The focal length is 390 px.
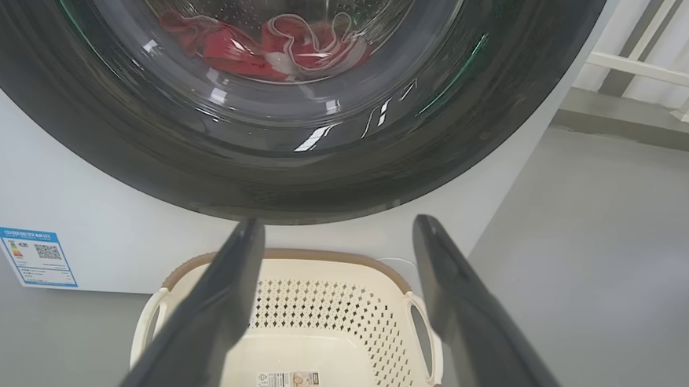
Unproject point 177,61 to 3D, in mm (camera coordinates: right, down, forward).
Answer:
(-163, -129, 361)

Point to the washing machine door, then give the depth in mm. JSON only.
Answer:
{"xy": [71, 103], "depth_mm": 301}

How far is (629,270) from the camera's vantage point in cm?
76.9

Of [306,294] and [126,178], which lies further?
[306,294]

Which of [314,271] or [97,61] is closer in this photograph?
[97,61]

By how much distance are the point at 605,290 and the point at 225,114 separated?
73.6 centimetres

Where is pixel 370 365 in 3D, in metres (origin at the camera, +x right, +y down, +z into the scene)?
(0.033, 0.227, 0.527)

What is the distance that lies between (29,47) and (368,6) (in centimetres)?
28.3

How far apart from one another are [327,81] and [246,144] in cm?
11.3

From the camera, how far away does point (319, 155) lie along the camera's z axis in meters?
0.354

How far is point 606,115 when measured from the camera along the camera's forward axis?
45.51 inches

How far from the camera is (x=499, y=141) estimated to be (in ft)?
1.112

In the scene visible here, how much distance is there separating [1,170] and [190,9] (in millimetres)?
261

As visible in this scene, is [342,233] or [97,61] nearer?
[97,61]

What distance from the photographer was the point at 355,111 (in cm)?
36.7

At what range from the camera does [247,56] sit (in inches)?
15.49

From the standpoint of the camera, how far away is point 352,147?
349 mm

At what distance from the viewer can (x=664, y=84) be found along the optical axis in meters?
1.202
